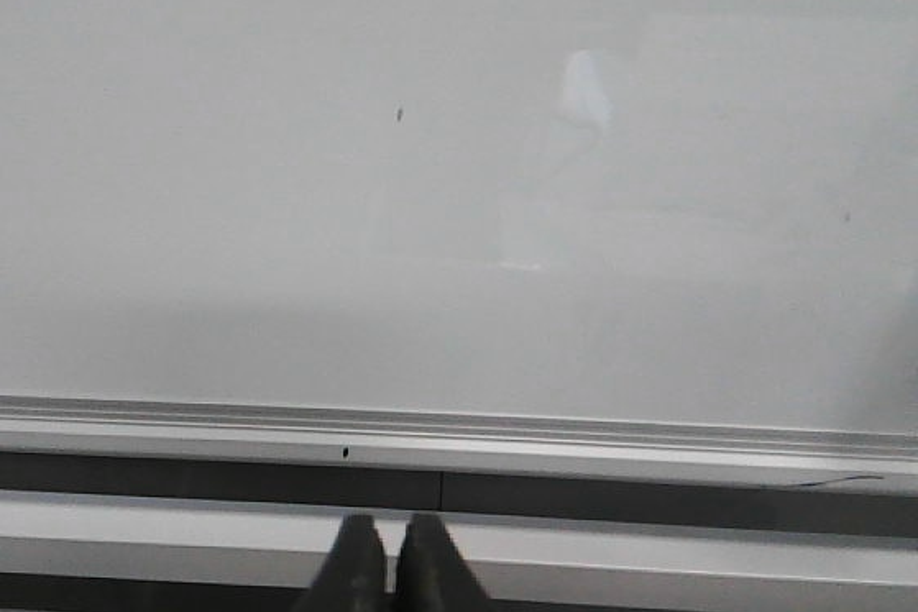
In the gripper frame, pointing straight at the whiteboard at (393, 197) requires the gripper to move up.
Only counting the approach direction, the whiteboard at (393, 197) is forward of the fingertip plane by 3.3 inches.
